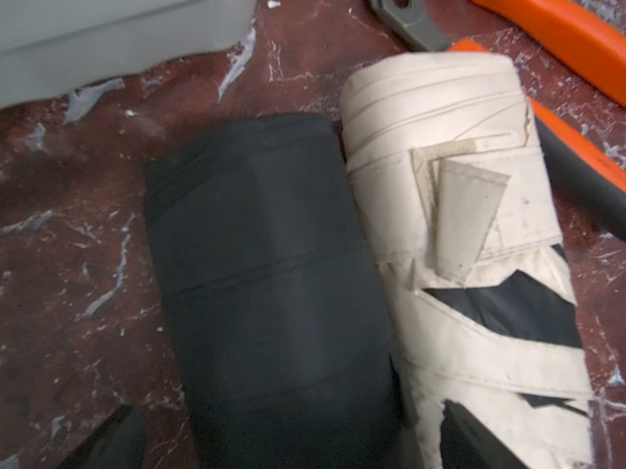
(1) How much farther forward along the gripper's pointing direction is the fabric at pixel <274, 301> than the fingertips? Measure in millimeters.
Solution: 10 millimeters from the fingertips.
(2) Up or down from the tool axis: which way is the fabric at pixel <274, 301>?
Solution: You'd move up.
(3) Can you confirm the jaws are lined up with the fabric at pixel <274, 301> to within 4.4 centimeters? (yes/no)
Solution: yes
